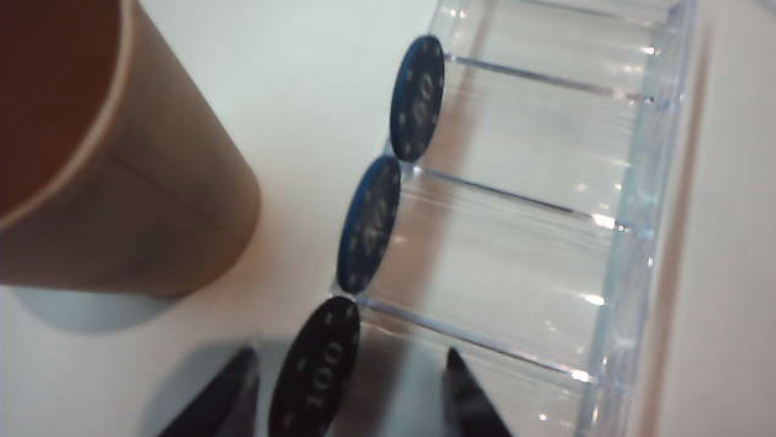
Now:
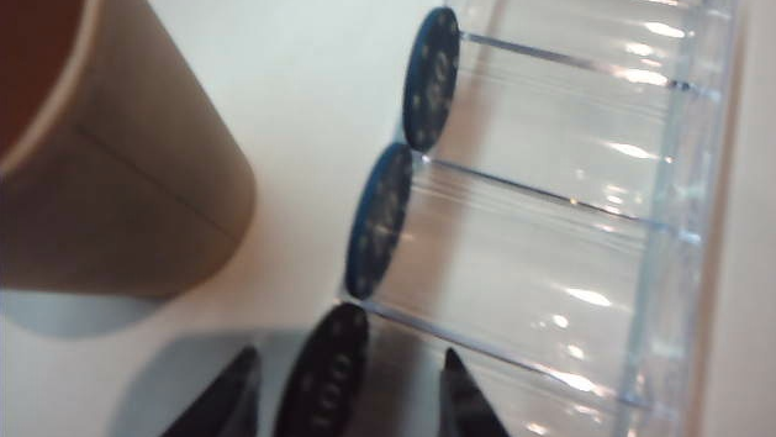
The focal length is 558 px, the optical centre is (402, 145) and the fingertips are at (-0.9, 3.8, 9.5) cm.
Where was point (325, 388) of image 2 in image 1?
[318, 371]
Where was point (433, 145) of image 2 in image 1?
[421, 155]
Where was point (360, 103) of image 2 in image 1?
[355, 118]
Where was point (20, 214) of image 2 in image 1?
[59, 225]
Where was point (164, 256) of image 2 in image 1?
[177, 258]
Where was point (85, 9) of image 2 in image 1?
[119, 61]
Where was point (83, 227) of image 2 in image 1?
[109, 235]
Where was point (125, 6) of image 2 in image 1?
[151, 54]
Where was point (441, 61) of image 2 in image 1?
[426, 82]
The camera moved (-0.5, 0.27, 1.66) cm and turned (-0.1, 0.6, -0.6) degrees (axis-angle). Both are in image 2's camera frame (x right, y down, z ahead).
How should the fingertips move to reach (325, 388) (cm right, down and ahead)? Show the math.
Same point in image 1: (318, 371)
Lens distortion: small
Corrected for the turn = (318, 371) rotated by (0.1, -0.6, 0.6) degrees = (310, 369)
Shift in y = 369 - 388 = -19 px
Pixels from centre = 369 - 145 = 224 px
Depth = (focal length * move down - pixels from centre * move ahead) / shift = (558 * 0.27 - 224 * 1.66) / (-19) = (150.66 - 371.84) / (-19) = -221.18 / (-19) = 11.6 cm
Right of the camera = (x - centre x) * depth / focal length = (325 - 402) * 11.6 / 558 = -1.6 cm
Down from the camera = (y - centre y) * depth / focal length = (388 - 145) * 11.6 / 558 = 5.1 cm
From the fingertips = (right, down, depth) - fingertips = (-1.6, 5.1, 11.6) - (-0.9, 3.8, 9.5) = (-0.7, 1.3, 2.1) cm
Between the fingers? no
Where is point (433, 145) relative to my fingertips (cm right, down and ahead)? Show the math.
Same point in image 1: (421, 155)
Lens distortion: small
Corrected for the turn = (421, 155) rotated by (0.1, -0.6, 0.6) degrees = (415, 154)
Shift in x = 415 - 433 = -18 px
Pixels from centre = 415 - 402 = 13 px
Depth = (focal length * move right - pixels from centre * move ahead) / shift = (558 * (-0.5) - 13 * 1.66) / (-18) = (-279 - 21.58) / (-18) = -300.58 / (-18) = 16.7 cm
Right of the camera = (x - centre x) * depth / focal length = (433 - 402) * 16.7 / 558 = 0.9 cm
Down from the camera = (y - centre y) * depth / focal length = (145 - 145) * 16.7 / 558 = 0.0 cm
From the fingertips = (right, down, depth) - fingertips = (0.9, 0.0, 16.7) - (-0.9, 3.8, 9.5) = (1.8, -3.8, 7.2) cm
Between the fingers? no
